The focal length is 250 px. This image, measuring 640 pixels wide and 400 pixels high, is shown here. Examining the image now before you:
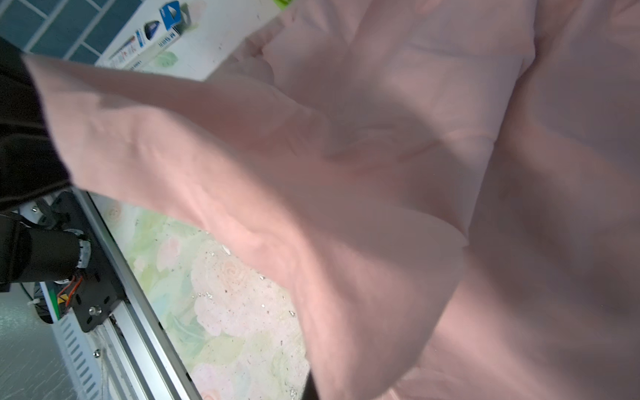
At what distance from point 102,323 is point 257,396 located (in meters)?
0.238

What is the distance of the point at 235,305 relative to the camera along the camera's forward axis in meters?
0.284

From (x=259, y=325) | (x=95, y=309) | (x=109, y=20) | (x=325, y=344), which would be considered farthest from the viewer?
(x=109, y=20)

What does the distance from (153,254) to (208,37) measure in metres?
0.301

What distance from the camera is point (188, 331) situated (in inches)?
11.62

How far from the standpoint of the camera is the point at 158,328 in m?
0.311

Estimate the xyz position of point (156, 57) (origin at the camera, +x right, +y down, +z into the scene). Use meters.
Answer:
(-0.254, -0.206, 0.412)

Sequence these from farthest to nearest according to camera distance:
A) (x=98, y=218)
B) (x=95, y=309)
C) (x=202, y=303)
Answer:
(x=98, y=218), (x=95, y=309), (x=202, y=303)

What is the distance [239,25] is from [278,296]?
0.351 metres

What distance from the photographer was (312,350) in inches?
3.31

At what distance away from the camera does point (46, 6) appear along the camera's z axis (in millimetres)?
423

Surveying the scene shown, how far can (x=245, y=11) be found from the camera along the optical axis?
14.80 inches

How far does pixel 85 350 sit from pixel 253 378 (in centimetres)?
24.9

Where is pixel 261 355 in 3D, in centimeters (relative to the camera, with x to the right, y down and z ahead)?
(-6.3, 15.7, 26.3)

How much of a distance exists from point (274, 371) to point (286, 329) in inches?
1.66

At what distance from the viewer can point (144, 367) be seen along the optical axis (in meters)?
0.302

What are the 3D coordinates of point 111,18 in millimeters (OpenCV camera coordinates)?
(-373, -302, 479)

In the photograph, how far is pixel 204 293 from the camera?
0.981 ft

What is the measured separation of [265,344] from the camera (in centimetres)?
26.4

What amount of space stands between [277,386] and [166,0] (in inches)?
21.73

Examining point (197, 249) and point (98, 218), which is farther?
point (98, 218)

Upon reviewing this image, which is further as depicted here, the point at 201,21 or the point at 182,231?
the point at 201,21

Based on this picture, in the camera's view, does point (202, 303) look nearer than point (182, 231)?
Yes
